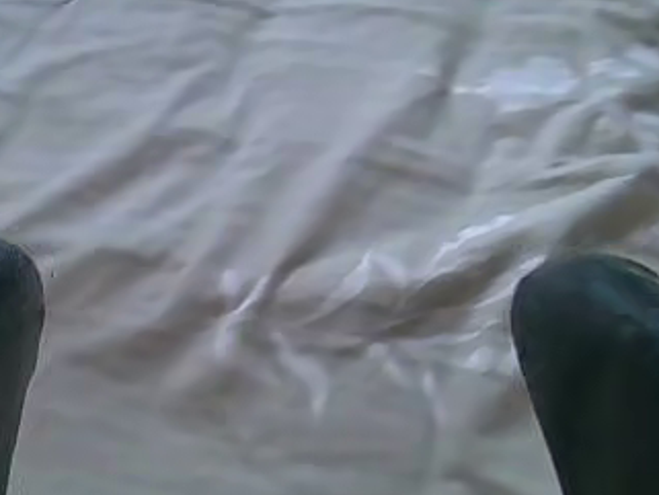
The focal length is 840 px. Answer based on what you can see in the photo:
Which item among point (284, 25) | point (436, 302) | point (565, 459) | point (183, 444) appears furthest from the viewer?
point (284, 25)

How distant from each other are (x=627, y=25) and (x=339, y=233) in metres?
0.275

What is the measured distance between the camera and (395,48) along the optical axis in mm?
568

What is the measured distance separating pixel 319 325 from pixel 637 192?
0.200 m

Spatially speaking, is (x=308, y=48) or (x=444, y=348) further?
(x=308, y=48)

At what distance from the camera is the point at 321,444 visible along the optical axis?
0.386 m

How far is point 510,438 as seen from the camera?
1.296 ft

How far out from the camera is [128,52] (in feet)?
1.799

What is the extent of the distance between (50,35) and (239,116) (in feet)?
0.512

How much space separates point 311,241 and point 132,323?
10.7 cm

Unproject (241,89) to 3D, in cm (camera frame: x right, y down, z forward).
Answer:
(-5.8, -10.3, 53.2)

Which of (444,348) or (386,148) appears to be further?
(386,148)

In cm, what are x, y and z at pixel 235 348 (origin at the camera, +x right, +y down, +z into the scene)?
(-4.8, 5.0, 41.1)

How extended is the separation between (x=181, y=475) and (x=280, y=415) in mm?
54

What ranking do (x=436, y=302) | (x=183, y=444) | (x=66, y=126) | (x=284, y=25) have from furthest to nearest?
(x=284, y=25) → (x=66, y=126) → (x=436, y=302) → (x=183, y=444)

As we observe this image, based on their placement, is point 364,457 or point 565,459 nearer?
point 565,459

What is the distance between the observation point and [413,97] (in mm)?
539

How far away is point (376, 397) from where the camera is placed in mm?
403

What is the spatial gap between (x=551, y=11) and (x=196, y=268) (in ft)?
1.073

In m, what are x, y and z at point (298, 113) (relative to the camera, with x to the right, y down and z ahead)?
(-0.021, -0.084, 0.522)

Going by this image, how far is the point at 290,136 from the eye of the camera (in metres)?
0.508

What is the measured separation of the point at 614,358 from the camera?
0.275ft

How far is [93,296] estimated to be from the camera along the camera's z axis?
423 mm
